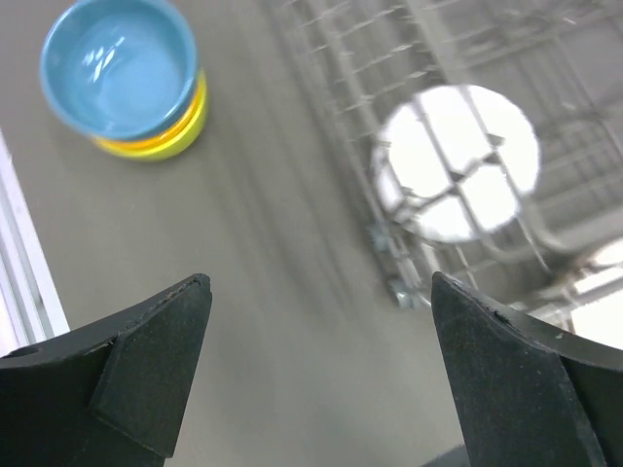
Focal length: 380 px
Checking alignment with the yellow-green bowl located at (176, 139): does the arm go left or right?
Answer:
Pretty sure it's left.
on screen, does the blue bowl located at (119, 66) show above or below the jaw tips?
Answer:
In the photo, the blue bowl located at (119, 66) is above the jaw tips.
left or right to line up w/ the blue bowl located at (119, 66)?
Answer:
My answer: left.
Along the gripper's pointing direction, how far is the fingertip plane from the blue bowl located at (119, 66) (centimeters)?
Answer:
About 23.1 centimeters along the axis.
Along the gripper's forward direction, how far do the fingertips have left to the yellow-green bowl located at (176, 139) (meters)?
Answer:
0.186 meters or so.
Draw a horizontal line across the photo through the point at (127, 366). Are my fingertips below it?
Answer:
No.
